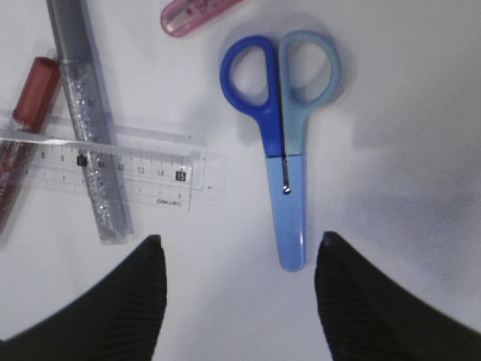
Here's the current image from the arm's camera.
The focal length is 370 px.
1. how far away is the blue scissors at pixel [283, 144] from the camera in this shot
1: 11 cm
2: 18 cm
2
2. The blue scissors at pixel [283, 144] is the target. How far do I shift sideways and vertically to align?
1: left: 2 cm / up: 1 cm
2: right: 2 cm / up: 1 cm
2
